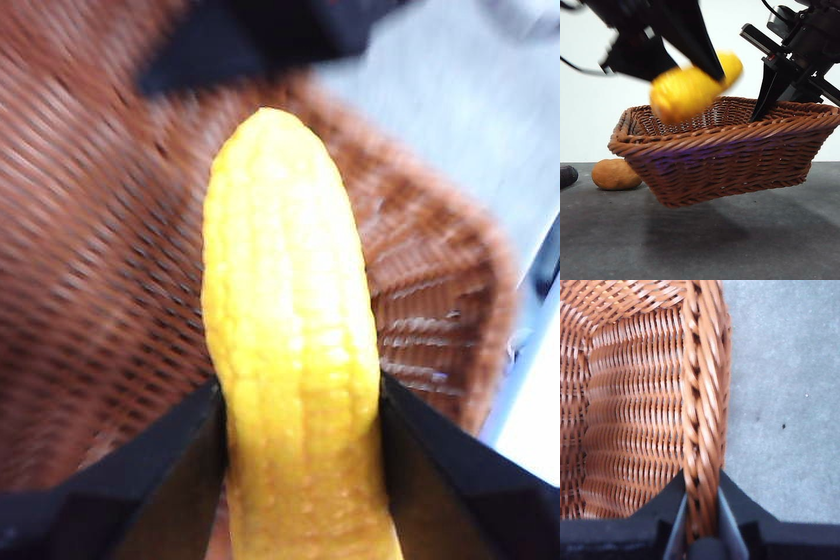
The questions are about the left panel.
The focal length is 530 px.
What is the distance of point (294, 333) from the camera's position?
10.1cm

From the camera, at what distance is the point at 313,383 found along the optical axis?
0.100m

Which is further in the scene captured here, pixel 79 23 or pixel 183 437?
pixel 79 23

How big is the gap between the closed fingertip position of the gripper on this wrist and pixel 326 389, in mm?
33

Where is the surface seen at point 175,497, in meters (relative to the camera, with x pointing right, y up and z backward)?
(-0.016, -0.033, -0.080)

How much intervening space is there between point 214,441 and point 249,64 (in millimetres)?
147

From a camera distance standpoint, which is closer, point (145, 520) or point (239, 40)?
point (145, 520)

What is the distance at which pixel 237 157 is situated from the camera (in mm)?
115

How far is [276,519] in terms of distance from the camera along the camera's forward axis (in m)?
0.104

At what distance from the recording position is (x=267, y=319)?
0.335 feet

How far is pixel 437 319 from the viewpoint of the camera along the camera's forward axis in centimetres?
24.0

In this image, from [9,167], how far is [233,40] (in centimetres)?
11.4

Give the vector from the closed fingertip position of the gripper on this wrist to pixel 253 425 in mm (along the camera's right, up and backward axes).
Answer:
(-10, -1, 29)

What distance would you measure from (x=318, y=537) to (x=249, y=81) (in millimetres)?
159

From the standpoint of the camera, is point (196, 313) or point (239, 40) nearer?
point (239, 40)

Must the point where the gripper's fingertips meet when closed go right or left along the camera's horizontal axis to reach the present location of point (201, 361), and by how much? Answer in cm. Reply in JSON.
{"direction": "left", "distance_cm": 3.9}

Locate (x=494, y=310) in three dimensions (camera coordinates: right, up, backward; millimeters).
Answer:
(89, -13, -216)

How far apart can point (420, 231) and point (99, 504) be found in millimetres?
198

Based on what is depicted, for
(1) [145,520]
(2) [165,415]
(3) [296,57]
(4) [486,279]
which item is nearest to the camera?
(1) [145,520]

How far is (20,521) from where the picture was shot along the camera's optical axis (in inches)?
2.69

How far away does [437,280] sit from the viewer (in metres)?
0.241

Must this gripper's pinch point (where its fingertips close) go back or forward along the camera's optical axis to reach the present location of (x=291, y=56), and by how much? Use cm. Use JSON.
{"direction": "forward", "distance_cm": 5.7}

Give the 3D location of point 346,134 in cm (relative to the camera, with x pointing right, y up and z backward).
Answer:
(2.8, 6.1, -22.1)

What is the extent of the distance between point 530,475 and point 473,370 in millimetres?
145

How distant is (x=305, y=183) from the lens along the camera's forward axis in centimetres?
11.1

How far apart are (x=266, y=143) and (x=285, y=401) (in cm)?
5.4

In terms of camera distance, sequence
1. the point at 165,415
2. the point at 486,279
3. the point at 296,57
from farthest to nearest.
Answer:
the point at 486,279 > the point at 296,57 > the point at 165,415
